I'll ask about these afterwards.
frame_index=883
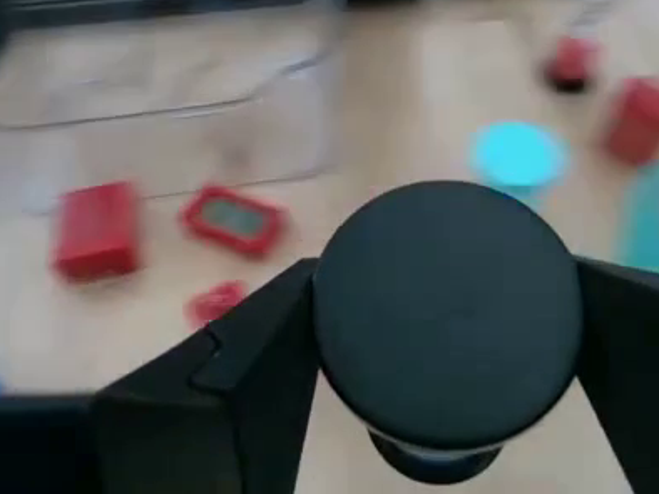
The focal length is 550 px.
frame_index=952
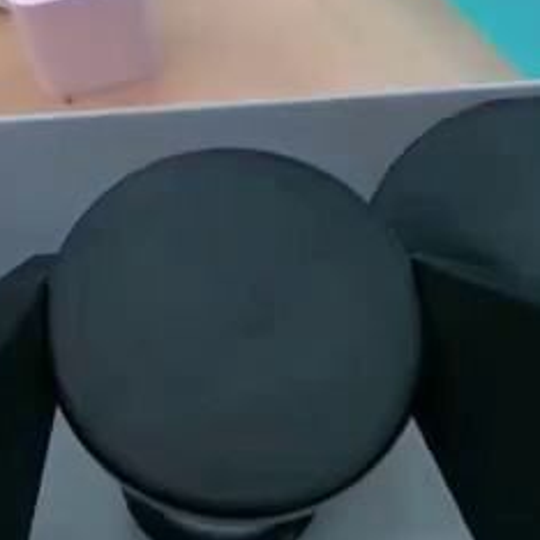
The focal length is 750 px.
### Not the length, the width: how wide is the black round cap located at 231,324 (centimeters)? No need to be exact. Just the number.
4

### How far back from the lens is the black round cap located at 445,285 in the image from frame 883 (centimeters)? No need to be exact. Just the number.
9

